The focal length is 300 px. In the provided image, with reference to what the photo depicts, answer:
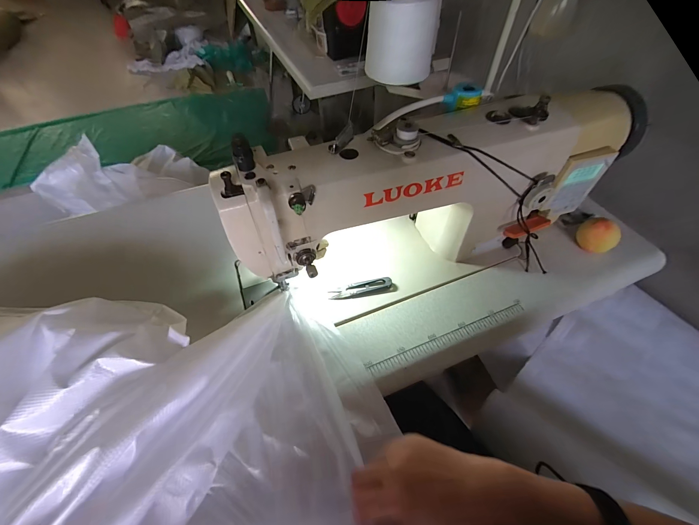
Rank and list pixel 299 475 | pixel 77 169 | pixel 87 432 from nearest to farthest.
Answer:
pixel 87 432
pixel 299 475
pixel 77 169

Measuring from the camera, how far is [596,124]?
0.397 metres

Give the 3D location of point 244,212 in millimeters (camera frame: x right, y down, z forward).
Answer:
(-103, -49, 295)

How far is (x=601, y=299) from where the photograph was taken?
713 mm

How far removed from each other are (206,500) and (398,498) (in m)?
0.203

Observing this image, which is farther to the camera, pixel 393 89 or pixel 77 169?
pixel 77 169

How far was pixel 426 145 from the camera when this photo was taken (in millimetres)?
340

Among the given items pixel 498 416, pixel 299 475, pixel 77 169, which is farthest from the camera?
pixel 77 169

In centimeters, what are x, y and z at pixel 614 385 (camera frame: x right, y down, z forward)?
(55.0, 25.5, 62.3)

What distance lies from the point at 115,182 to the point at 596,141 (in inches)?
53.29

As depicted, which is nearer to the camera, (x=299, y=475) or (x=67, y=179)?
(x=299, y=475)

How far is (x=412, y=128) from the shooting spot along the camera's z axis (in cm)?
32.8

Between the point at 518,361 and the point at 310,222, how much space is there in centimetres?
59.5

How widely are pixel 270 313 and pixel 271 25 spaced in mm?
1575

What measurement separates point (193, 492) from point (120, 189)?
112.3 centimetres

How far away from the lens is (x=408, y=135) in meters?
0.331

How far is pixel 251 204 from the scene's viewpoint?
0.293 m

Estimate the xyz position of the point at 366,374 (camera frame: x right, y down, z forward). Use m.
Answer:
(0.022, 0.150, 0.402)

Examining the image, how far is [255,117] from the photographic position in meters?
2.308

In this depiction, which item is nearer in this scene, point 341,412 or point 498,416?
point 341,412

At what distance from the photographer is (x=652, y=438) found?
0.595m

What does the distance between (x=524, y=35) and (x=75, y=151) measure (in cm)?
147.2

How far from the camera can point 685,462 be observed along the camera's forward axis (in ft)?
1.856
